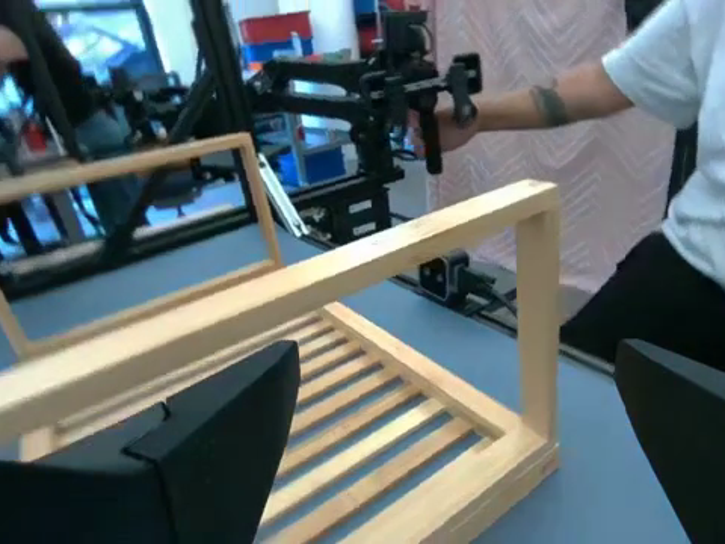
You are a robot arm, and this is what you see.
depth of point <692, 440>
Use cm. 7.5cm
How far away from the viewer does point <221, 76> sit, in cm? 67.0cm
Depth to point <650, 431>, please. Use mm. 87mm
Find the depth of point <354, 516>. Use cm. 27.9cm
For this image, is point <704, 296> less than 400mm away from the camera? no
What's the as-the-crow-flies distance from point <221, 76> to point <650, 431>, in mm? 694mm
